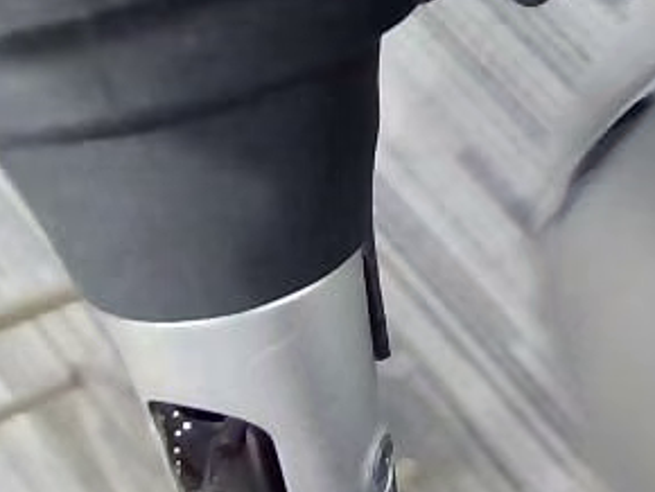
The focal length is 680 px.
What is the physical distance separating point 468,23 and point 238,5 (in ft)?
2.10

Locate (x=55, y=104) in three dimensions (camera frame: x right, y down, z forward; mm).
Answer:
(-20, -11, 54)

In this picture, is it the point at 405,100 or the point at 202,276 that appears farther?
the point at 405,100

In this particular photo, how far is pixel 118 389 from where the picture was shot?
42.54 inches

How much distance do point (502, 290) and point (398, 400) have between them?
0.20m

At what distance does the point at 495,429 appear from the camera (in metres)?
0.75

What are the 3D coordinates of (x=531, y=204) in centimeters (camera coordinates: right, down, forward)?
(20.2, -4.1, 65.7)

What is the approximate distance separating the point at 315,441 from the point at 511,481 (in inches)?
29.23

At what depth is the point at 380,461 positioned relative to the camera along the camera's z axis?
3.27 inches

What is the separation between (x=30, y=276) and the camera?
112.8 cm

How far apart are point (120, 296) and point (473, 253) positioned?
662 mm

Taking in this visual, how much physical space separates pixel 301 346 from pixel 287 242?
12 millimetres

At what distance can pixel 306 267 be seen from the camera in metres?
0.07

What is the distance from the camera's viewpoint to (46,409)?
1197 mm

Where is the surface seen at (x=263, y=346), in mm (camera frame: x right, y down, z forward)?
(-6, 9, 68)

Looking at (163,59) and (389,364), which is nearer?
(163,59)

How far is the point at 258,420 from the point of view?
0.239 feet

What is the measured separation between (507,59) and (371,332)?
605 mm

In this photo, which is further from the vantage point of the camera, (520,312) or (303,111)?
(520,312)

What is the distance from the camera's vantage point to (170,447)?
76 millimetres

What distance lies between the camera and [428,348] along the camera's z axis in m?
0.77
